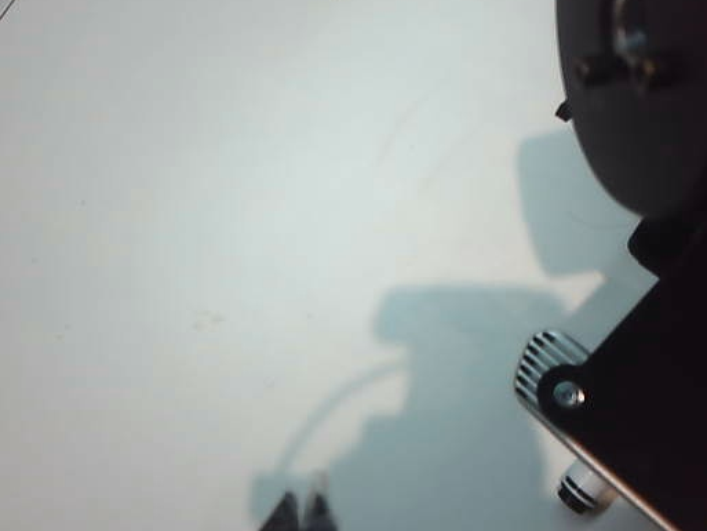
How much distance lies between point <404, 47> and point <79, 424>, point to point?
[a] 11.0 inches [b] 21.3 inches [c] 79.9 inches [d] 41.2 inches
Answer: a
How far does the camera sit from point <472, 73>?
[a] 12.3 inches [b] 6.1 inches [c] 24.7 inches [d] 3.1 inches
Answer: a
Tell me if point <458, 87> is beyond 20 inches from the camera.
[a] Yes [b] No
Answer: b
